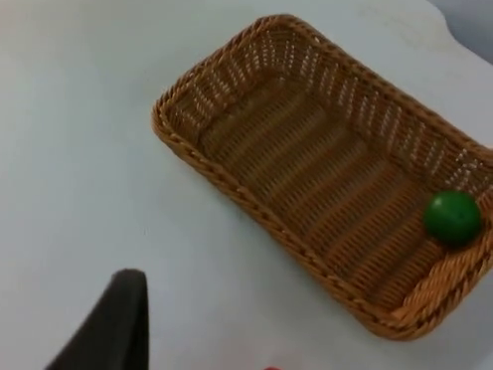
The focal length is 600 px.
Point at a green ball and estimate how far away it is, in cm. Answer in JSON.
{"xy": [451, 218], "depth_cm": 49.6}
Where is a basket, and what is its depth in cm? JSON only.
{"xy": [335, 160], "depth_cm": 57.4}
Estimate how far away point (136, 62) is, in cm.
67.0
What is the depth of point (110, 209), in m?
0.561
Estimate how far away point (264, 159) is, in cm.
57.5
